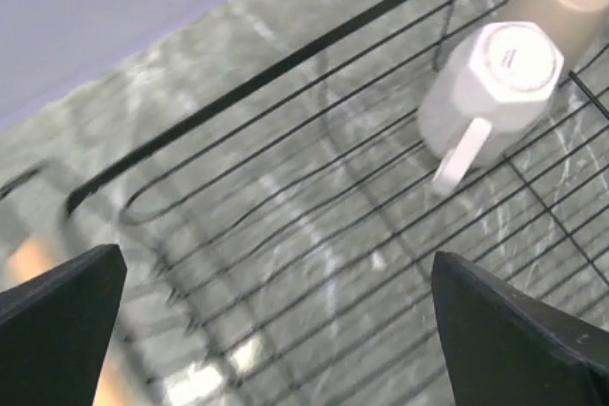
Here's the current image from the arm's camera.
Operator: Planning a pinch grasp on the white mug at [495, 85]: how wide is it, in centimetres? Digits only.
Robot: 7
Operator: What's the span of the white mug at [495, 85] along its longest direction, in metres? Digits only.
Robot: 0.12
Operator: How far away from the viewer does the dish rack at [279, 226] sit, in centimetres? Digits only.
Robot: 47
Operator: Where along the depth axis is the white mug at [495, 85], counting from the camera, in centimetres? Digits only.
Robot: 36
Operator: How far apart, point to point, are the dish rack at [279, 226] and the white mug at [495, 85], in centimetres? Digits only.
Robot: 21
